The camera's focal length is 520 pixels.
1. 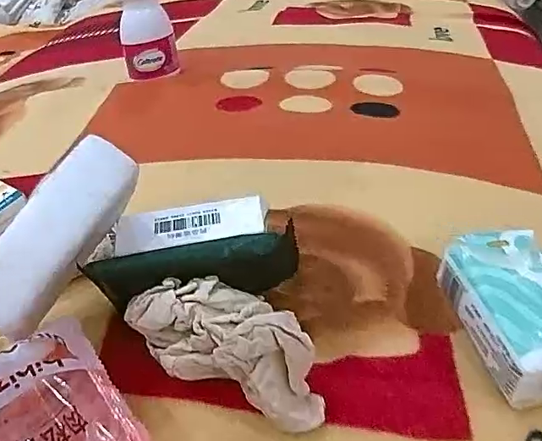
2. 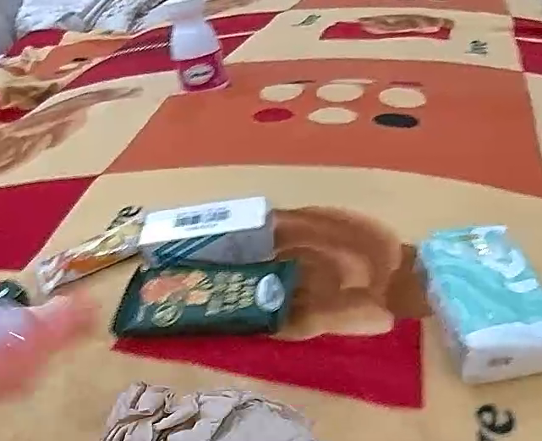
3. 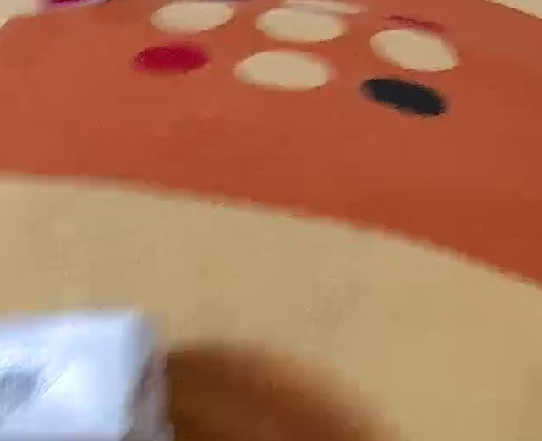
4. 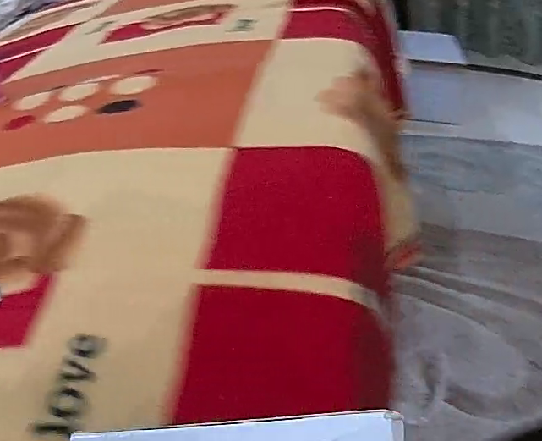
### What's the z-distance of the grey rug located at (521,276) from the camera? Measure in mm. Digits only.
922

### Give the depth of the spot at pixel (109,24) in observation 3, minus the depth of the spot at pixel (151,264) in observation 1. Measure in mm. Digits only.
53

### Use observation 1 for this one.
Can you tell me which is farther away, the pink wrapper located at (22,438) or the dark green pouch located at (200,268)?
dark green pouch

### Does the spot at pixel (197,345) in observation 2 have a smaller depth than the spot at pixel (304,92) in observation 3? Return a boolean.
false

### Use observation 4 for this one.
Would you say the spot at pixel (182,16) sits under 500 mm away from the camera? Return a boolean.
false

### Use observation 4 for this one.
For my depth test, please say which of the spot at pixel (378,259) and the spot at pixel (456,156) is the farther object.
spot at pixel (456,156)

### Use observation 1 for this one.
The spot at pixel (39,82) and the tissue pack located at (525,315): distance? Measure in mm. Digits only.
533

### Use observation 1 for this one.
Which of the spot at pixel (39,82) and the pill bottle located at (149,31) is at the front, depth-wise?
pill bottle located at (149,31)

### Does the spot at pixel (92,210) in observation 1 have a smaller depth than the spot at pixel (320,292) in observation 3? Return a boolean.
false

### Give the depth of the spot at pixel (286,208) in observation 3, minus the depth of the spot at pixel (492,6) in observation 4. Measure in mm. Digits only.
-1652

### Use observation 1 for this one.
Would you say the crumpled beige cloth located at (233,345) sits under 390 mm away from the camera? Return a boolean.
true

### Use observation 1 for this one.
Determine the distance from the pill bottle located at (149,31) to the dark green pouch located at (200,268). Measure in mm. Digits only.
322

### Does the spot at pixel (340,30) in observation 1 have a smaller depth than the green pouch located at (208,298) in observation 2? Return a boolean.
false

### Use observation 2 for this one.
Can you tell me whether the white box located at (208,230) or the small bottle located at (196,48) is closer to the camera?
white box

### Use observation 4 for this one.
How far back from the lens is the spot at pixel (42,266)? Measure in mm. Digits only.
277

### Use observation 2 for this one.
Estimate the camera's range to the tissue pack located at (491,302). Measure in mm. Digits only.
212

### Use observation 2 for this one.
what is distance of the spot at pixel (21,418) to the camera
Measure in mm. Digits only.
229

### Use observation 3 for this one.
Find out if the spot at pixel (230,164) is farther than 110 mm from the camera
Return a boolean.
true

